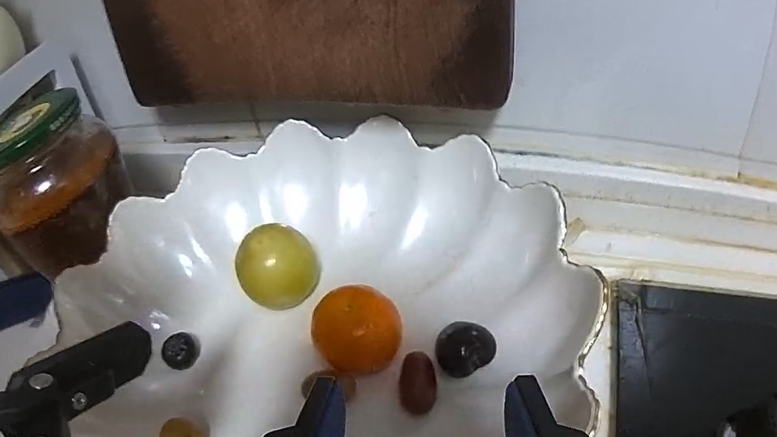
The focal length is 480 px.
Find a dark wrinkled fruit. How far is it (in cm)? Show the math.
Location: (463, 347)
Edge pixels: (438, 362), (489, 332)
Apparent span = √((489 - 438)² + (362 - 332)²) = 59 px
Real span ≈ 2.9 cm
Depth = focal length · real span / apparent span = 480 · 2.9 / 59 = 23.6 cm
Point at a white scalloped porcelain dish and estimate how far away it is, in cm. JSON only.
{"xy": [428, 226], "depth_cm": 29.2}
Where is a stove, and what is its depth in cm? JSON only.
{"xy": [720, 389], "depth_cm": 21.6}
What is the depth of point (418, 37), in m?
0.226
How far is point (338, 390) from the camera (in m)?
0.115
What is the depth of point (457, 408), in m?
0.222
